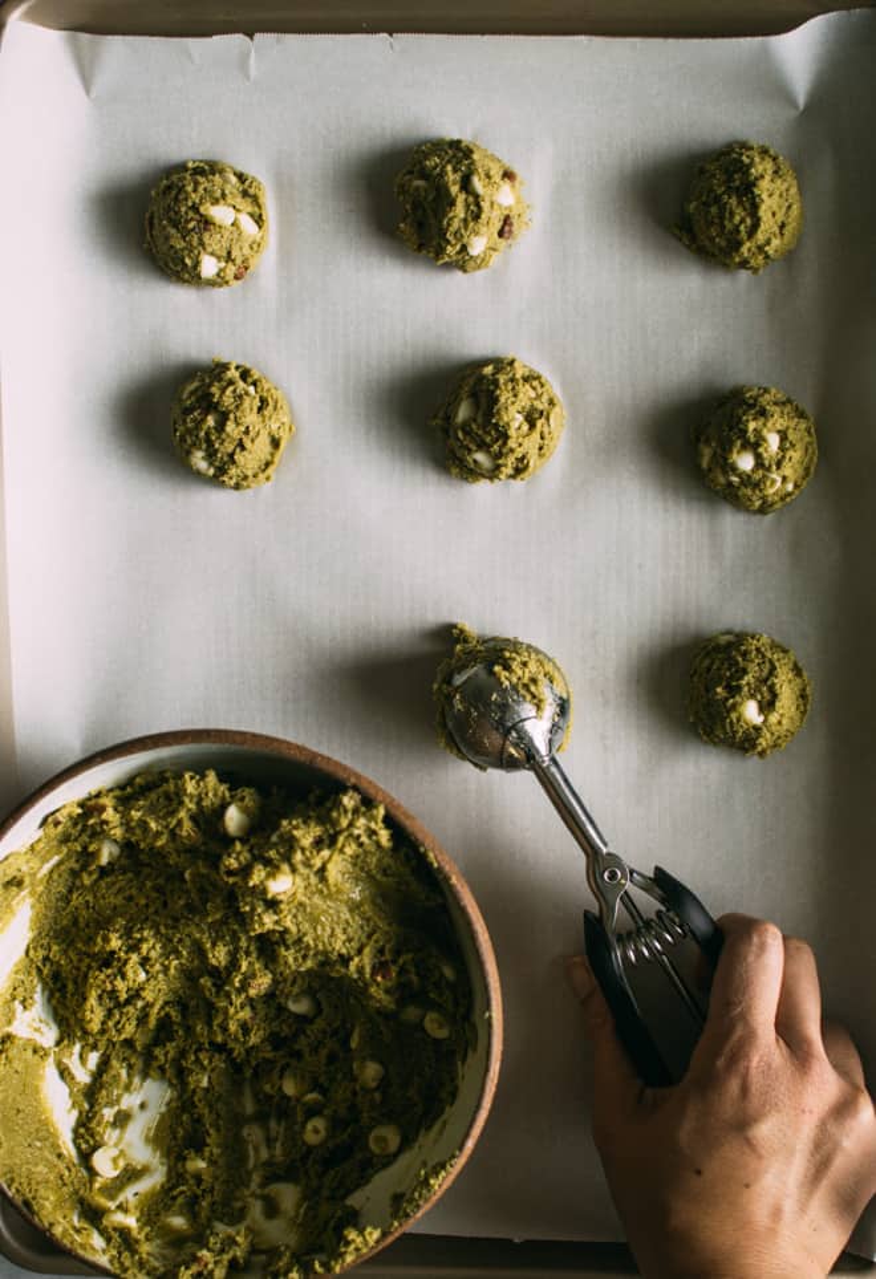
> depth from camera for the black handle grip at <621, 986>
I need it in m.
0.585 m.
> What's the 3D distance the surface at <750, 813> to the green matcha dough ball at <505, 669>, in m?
0.101 m.
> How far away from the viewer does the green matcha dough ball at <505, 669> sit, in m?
0.585 m.
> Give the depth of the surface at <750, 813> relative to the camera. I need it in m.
0.610 m.
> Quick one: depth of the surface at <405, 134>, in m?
0.608 m.
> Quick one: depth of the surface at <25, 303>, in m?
0.610 m.
